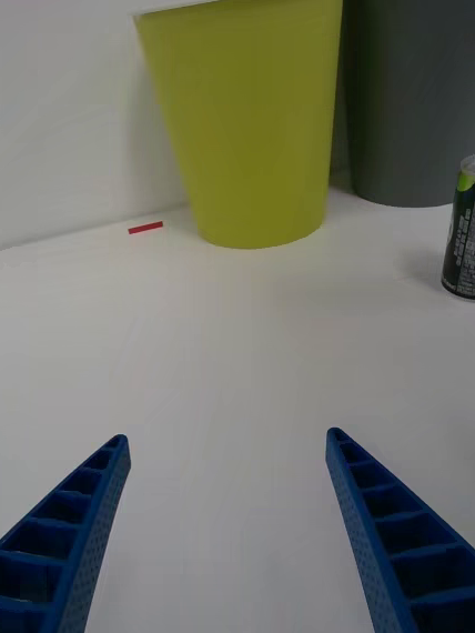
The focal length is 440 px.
From the look of it, pixel x=296, y=382 is 30.7 centimeters from the camera.
Pixel x=157, y=357 sits 35.5 centimeters from the camera.
In the depth comparison of pixel x=236, y=615 and pixel x=26, y=56, the closer one is pixel x=236, y=615.
Along the camera's viewing axis, pixel x=101, y=327 is 40.2 centimeters out.
Pixel x=473, y=208 appears at a camera distance of 31.6 centimeters.
The range from the camera to pixel x=122, y=319 is 40.7 centimeters.
